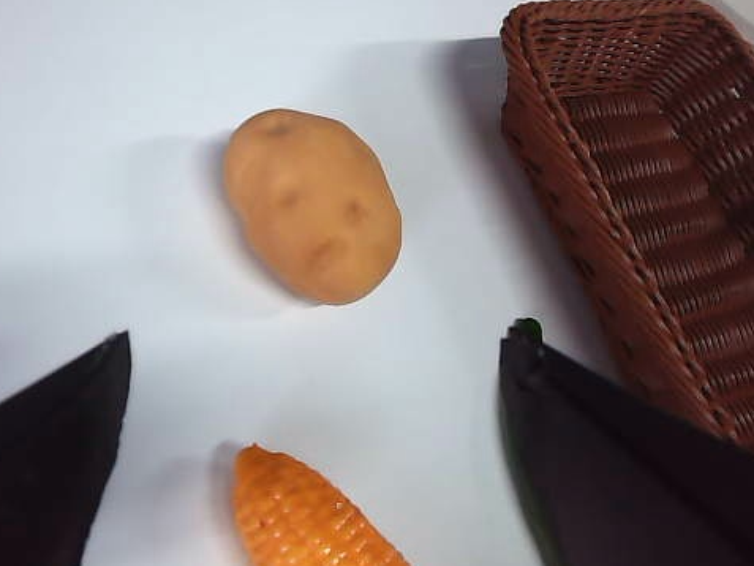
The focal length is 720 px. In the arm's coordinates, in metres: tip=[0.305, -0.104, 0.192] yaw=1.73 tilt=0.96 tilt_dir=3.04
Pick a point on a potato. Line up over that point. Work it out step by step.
Potato: pixel (313, 207)
Spot straight below the gripper: (154, 512)
Gap right in the picture ~ 0.039 m
Gap up in the picture ~ 0.107 m
Picture right, in the arm's axes = (cos(yaw), sin(yaw)) = (cos(1.73), sin(1.73)) = (-0.159, 0.987)
Picture up, in the arm's axes = (-sin(yaw), cos(yaw)) = (-0.987, -0.159)
Move = gap right * picture right + gap up * picture up = 0.039 * (-0.159, 0.987) + 0.107 * (-0.987, -0.159) = (-0.112, 0.021) m
New position = tip + move = (0.305, -0.104) + (-0.112, 0.021) = (0.193, -0.083) m
Length of the move = sqrt((-0.112)**2 + 0.021**2) = 0.114 m
Lined up before the move (within 0.02 m)? 0.114 >= 0.02, so no
